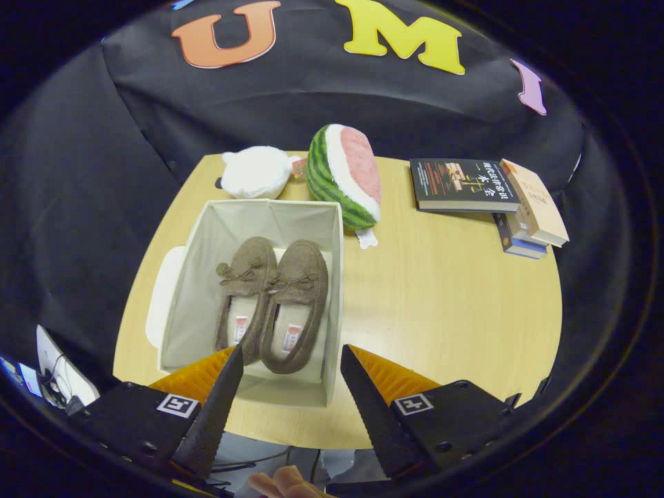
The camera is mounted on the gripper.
> Locate the open storage box with one point. If it isn't there, say missing.
[182, 305]
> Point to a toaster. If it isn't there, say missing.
missing
